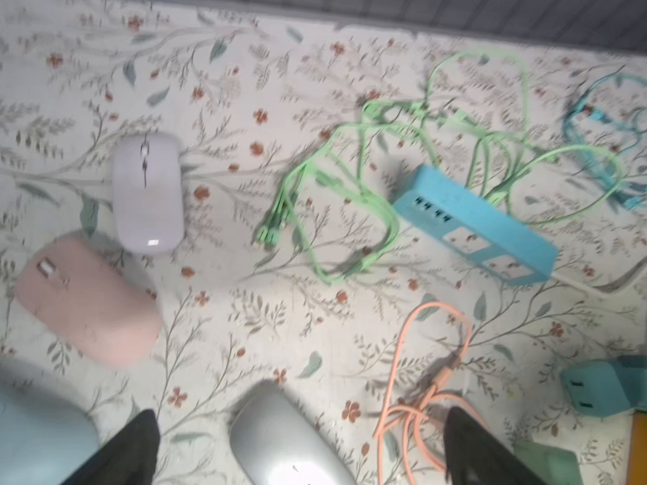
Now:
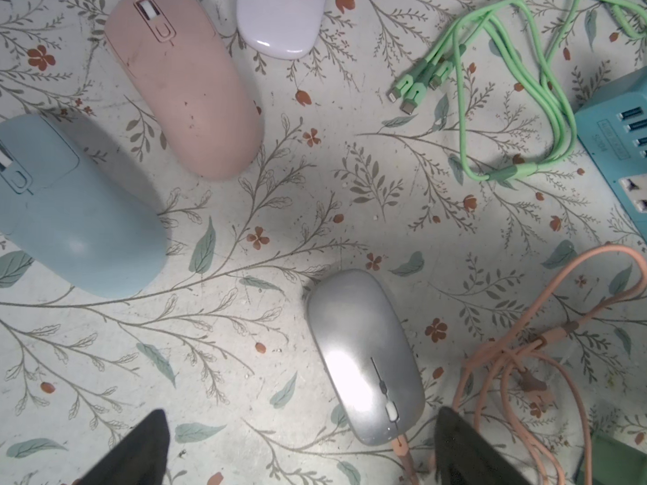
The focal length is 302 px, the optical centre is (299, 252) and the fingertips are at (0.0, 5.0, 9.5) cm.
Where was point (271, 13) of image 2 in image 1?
[144, 228]
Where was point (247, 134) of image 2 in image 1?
[145, 323]
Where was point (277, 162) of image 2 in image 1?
[179, 328]
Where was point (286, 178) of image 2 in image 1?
[190, 337]
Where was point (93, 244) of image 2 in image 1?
[26, 468]
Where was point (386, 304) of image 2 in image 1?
[296, 413]
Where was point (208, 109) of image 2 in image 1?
[106, 322]
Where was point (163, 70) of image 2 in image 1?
[64, 309]
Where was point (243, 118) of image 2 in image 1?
[138, 315]
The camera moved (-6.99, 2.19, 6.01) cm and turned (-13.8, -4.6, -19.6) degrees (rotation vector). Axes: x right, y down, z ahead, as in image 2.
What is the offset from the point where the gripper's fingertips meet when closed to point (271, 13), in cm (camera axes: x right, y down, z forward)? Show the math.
In image 1: (144, 228)
Lens distortion: small, but non-square pixels can throw off triangulation
Estimated depth: about 19.0 cm
Right of the camera: about -1.8 cm
Down from the camera: about -14.1 cm
From the fingertips = (right, down, depth) - fingertips = (-1.8, -14.1, 19.0) - (0.0, 5.0, 9.5) = (-1.8, -19.1, 9.5) cm
Between the fingers? no
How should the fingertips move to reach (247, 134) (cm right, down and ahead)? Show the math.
In image 1: (145, 323)
Lens distortion: small
Without the rotation = (145, 323) rotated by (13.8, 4.6, 19.6) degrees = (173, 200)
Shift in x = 173 - 247 = -74 px
Pixels from centre = 173 - 299 = -126 px
Depth = (focal length * move right - pixels from centre * move ahead) / shift = (302 * (-6.99) - (-126) * 6.01) / (-74) = (-2110.98 - (-757.26)) / (-74) = -1353.72 / (-74) = 18.3 cm
Right of the camera: about -3.1 cm
Down from the camera: about -6.6 cm
From the fingertips = (right, down, depth) - fingertips = (-3.1, -6.6, 18.3) - (0.0, 5.0, 9.5) = (-3.1, -11.6, 8.8) cm
Between the fingers? no
